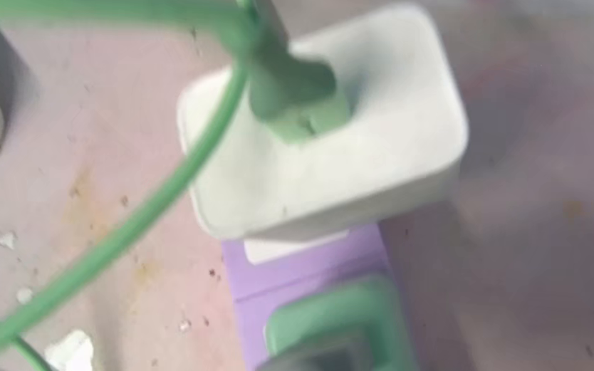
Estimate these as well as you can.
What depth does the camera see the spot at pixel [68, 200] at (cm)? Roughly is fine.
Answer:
~20 centimeters
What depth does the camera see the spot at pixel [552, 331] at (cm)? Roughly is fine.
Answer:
~15 centimeters
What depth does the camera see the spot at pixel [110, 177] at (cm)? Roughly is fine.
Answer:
~20 centimeters
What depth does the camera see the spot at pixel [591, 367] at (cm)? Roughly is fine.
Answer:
~15 centimeters
